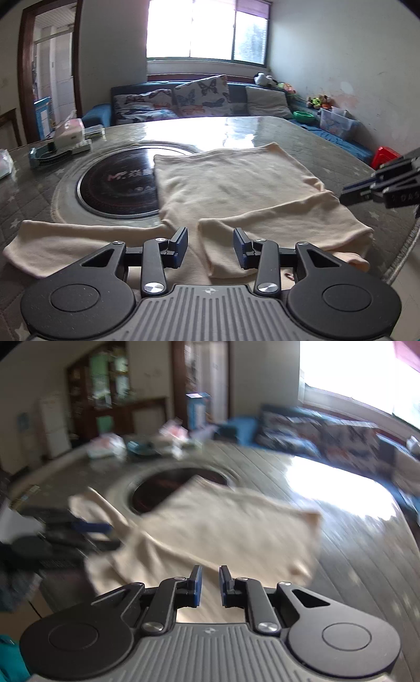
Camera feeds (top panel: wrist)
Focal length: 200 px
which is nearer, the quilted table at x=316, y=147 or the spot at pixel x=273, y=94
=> quilted table at x=316, y=147
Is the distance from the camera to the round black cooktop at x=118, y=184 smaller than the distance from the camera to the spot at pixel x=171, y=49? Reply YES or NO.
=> YES
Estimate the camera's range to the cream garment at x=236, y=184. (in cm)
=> 31.1
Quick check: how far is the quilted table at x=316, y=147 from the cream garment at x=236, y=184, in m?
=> 0.366
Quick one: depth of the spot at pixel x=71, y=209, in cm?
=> 24.0
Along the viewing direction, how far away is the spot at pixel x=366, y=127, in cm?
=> 158.5
